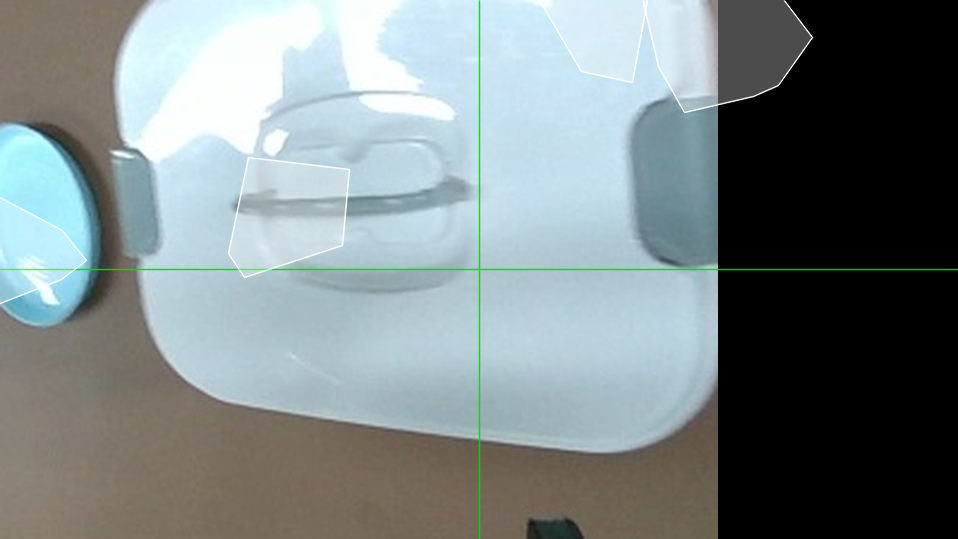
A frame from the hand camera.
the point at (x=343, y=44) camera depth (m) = 0.438
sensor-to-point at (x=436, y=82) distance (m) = 0.415
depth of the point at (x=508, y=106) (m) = 0.398
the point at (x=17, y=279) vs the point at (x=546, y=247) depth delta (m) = 0.463
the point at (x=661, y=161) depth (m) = 0.367
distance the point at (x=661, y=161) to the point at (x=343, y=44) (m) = 0.159
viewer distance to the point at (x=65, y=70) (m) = 0.778
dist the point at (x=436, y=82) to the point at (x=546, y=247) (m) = 0.088
